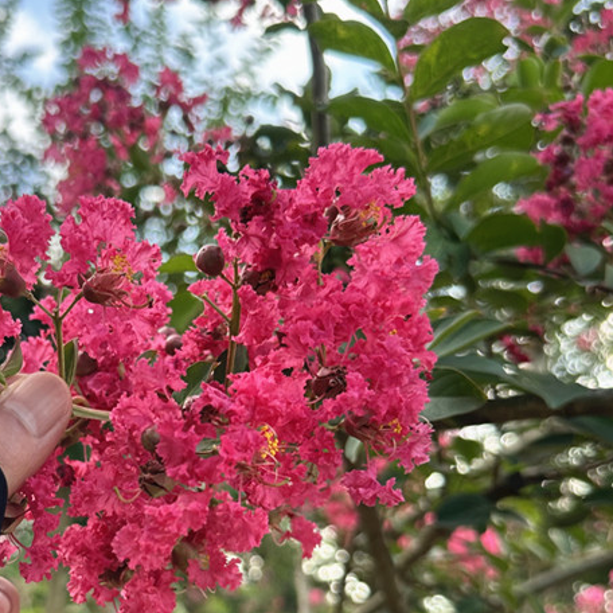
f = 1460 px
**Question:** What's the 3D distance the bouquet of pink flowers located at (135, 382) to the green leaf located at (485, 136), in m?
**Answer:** About 0.205 m apart.

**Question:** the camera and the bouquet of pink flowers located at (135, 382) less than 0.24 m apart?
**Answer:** Nope.

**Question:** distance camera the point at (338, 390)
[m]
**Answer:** Depth: 0.401 m.

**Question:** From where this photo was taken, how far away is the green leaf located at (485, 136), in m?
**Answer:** 0.530 m from the camera.

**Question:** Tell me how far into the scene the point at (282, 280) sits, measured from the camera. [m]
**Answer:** I'd estimate 0.402 m.

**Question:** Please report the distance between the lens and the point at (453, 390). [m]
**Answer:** Its depth is about 0.462 m.

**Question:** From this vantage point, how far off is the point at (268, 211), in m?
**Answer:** The point at (268, 211) sits about 0.404 m away.

